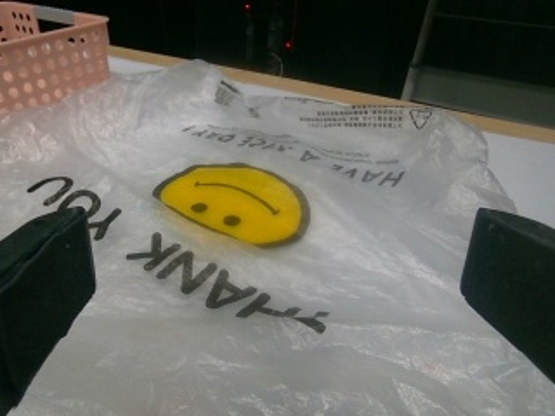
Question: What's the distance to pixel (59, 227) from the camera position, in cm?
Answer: 7.3

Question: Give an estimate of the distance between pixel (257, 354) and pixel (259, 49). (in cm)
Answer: 198.8

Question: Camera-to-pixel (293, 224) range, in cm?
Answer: 25.8

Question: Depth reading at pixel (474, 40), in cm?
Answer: 144.3

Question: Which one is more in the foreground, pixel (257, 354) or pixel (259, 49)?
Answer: pixel (257, 354)

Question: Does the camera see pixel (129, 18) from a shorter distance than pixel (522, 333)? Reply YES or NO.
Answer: NO.

